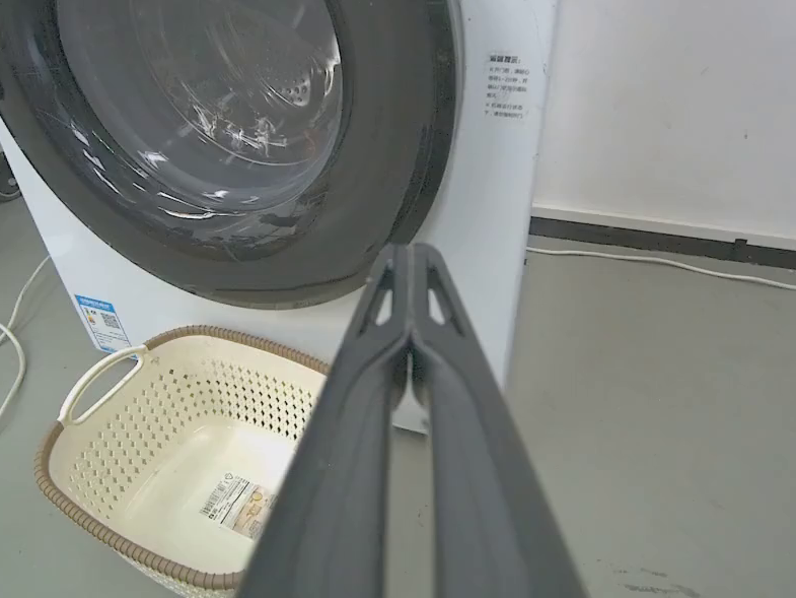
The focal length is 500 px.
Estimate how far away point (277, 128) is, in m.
0.49
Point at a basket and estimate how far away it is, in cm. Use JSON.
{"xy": [159, 469], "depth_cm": 61.6}
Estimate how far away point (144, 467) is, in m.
0.61
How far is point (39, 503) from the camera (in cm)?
58.8
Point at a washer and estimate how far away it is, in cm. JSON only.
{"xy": [259, 35], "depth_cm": 44.7}
